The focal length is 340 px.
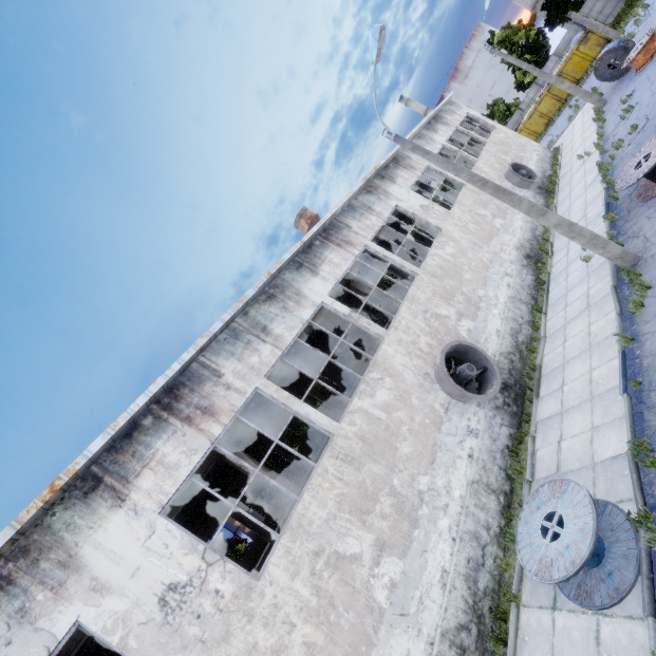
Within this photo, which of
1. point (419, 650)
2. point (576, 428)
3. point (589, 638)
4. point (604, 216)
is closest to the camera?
point (589, 638)

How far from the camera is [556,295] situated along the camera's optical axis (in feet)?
46.5

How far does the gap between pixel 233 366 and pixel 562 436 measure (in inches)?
372

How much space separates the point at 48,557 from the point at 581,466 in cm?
1177

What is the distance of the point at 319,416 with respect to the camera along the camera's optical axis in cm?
969

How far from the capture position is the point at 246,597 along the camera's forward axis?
7.02m

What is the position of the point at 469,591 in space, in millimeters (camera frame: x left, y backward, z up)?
(-3424, -8095, -6359)

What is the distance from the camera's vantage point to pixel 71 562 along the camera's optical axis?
6673 mm

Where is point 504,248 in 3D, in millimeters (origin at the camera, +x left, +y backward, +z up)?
(-9113, -17413, 4090)

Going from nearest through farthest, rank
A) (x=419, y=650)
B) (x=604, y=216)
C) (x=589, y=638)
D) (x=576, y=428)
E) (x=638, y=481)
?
(x=589, y=638)
(x=638, y=481)
(x=419, y=650)
(x=576, y=428)
(x=604, y=216)

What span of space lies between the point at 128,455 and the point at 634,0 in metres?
51.3

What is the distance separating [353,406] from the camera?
400 inches

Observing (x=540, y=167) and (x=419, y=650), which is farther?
(x=540, y=167)

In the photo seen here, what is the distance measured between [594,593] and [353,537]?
15.6 ft

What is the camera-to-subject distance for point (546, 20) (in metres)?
40.6

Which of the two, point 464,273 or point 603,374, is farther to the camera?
point 464,273

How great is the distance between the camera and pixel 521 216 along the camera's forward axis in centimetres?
1998

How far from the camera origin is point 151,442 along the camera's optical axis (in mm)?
8248

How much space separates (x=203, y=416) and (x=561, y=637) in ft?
29.1

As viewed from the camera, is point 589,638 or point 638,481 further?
point 638,481

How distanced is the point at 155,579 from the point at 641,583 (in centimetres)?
880

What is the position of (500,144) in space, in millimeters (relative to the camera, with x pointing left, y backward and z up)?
(-13188, -25880, 14068)

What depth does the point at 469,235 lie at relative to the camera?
56.8 ft
